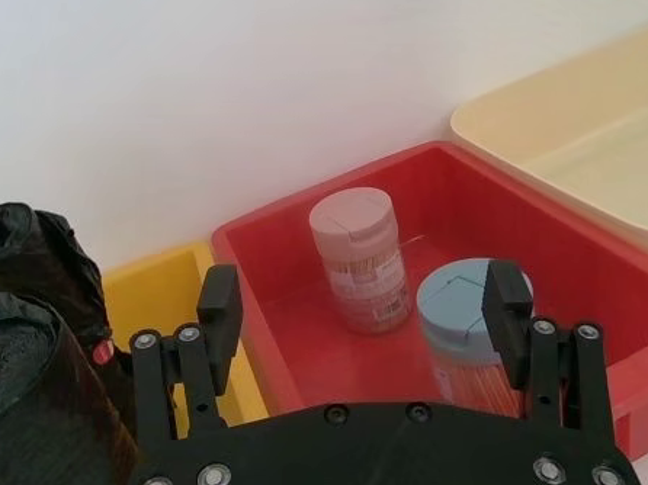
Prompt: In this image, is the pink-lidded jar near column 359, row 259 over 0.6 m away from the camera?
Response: no

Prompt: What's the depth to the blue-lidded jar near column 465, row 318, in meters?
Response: 0.24 m

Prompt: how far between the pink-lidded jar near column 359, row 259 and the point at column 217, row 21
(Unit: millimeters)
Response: 171 mm

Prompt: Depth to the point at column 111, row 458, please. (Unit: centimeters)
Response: 16 cm

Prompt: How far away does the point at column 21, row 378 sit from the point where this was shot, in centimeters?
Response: 15 cm

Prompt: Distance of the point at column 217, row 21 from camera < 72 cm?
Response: yes

